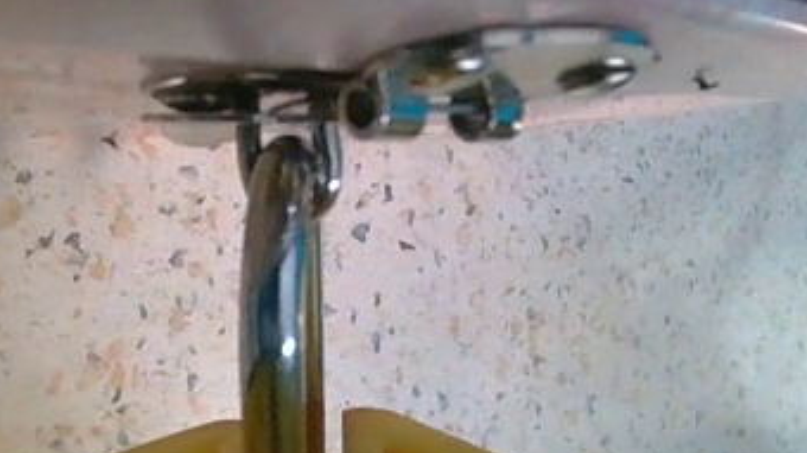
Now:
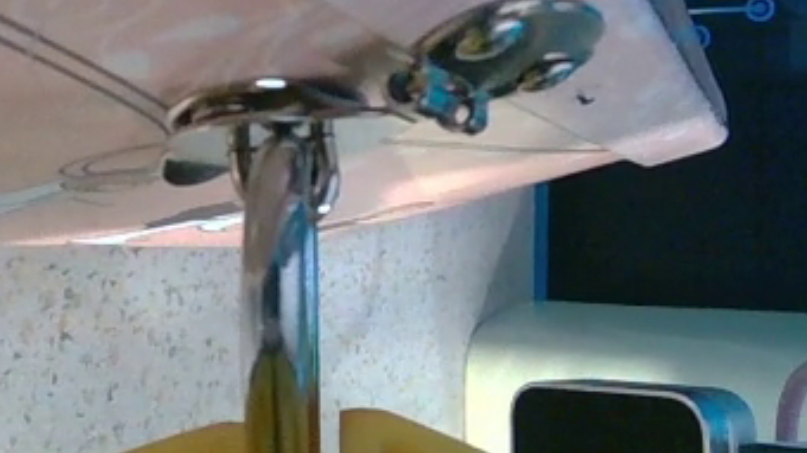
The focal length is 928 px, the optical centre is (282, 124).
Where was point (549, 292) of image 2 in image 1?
out of view
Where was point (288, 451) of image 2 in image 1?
on the gripper
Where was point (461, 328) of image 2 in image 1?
out of view
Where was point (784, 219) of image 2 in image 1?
out of view
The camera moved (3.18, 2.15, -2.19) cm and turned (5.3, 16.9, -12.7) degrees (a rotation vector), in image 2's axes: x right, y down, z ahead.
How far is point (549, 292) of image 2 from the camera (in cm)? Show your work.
Match in image 1: out of view, so can't triangulate
Depth ≈ 65.4 cm
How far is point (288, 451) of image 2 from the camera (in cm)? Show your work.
Match in image 1: it moves with the camera, so can't triangulate
Depth ≈ 6.1 cm
